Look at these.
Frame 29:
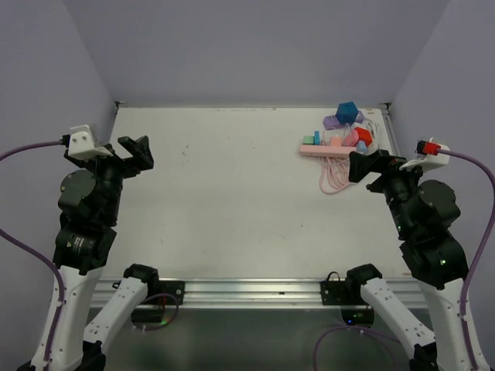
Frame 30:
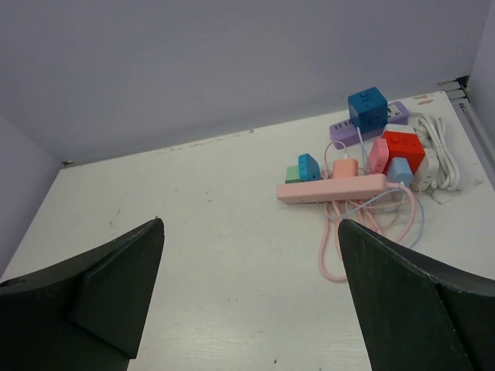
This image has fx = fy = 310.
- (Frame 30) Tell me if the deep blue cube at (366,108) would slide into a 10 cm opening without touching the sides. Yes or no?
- yes
